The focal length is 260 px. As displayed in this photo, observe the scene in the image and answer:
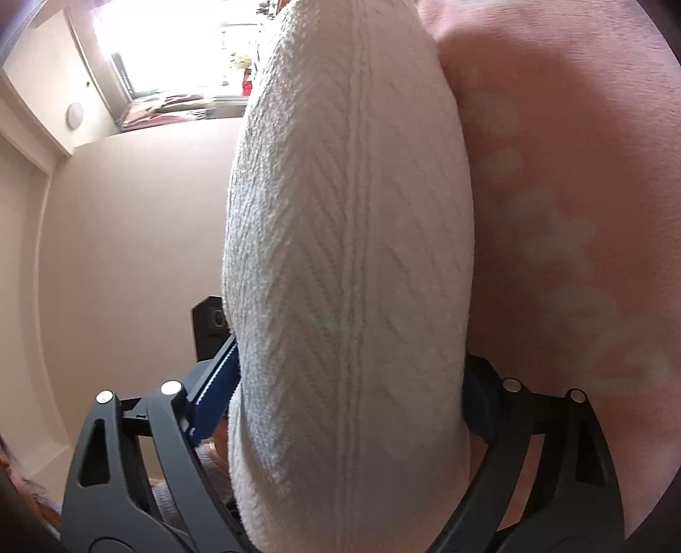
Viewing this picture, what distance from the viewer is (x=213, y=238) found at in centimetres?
156.3

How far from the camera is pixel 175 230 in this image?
58.34 inches

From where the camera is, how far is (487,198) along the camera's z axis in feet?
0.313

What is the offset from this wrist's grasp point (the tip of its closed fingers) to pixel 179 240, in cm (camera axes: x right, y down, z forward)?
(-107.7, -20.6, 135.8)

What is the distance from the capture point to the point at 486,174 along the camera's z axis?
3.61 inches

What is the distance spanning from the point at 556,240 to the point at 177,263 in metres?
1.813

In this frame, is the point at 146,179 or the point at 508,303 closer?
the point at 508,303

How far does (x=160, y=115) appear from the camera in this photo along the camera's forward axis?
1.720 meters

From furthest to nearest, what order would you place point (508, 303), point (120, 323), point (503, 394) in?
point (120, 323)
point (508, 303)
point (503, 394)

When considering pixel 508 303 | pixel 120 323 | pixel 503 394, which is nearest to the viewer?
pixel 503 394

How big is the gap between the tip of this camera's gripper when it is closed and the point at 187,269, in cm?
169.4

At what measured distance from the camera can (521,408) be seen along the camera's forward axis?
6.2 cm

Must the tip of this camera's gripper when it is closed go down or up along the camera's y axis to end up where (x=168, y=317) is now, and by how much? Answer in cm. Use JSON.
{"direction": "down", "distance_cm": 29.2}

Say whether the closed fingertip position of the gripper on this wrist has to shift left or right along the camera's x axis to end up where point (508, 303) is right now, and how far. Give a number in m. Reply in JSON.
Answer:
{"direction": "right", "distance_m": 0.066}

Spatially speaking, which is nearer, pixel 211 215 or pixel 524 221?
pixel 524 221

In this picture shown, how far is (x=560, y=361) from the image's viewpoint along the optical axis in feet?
0.218

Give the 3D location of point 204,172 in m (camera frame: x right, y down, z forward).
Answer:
(-0.967, -0.653, 1.574)

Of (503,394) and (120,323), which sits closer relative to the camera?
(503,394)

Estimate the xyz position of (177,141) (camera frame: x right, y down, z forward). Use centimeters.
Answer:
(-123.3, -92.9, 151.8)

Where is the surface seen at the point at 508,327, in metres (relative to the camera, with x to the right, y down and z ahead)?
(0.068, 0.025, 0.091)

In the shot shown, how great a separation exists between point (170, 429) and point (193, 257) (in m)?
1.724

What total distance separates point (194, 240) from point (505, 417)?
179.4cm

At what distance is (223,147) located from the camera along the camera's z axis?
1628 mm

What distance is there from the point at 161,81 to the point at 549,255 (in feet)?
10.240

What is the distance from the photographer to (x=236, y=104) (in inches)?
78.82

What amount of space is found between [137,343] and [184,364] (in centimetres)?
37.5

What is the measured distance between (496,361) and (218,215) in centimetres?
177.8
